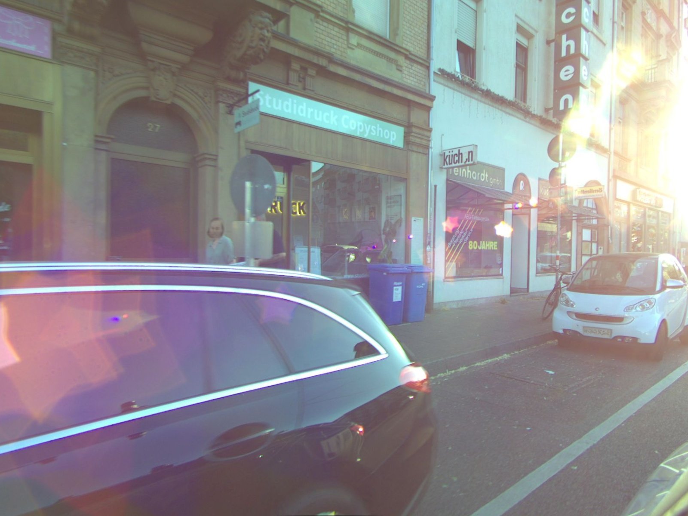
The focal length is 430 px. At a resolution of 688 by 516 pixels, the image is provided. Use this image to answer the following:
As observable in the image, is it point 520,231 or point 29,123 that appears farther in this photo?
point 520,231

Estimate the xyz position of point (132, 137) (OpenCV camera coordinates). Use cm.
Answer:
(-287, -157, 567)

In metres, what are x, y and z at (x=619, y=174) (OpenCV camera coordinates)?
(11.22, -3.27, 17.68)

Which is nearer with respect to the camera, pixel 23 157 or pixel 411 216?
pixel 23 157

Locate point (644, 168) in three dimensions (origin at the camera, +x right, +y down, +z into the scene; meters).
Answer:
(13.84, -3.96, 20.04)

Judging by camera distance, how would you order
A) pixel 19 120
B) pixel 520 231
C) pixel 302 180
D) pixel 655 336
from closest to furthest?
pixel 19 120
pixel 655 336
pixel 302 180
pixel 520 231

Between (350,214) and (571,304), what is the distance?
5.46m

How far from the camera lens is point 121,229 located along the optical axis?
18.5 feet

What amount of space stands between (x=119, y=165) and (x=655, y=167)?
24.1 meters

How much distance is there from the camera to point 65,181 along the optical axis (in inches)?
190

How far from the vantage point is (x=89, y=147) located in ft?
16.4

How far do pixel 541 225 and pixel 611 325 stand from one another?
31.6 ft

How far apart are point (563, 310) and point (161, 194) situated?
6515 millimetres

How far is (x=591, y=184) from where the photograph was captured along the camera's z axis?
14.6 metres

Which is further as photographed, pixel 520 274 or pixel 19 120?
pixel 520 274

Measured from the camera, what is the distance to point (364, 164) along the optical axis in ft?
26.4

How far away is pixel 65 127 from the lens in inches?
191

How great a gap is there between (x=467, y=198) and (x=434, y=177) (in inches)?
101

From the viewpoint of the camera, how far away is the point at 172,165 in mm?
6018

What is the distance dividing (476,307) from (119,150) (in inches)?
315

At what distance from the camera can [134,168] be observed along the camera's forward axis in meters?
5.71

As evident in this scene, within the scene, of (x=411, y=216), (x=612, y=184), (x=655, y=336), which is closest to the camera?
(x=655, y=336)

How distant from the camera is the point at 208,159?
6.08 m
